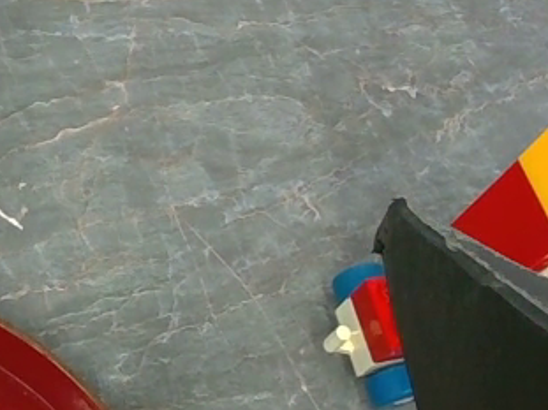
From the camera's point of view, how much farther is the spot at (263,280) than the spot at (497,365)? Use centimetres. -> 27 cm
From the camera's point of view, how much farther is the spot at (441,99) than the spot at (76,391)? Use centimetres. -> 16 cm
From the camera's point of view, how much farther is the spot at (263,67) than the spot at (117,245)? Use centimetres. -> 8 cm
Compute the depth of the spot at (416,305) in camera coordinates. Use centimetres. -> 14 cm
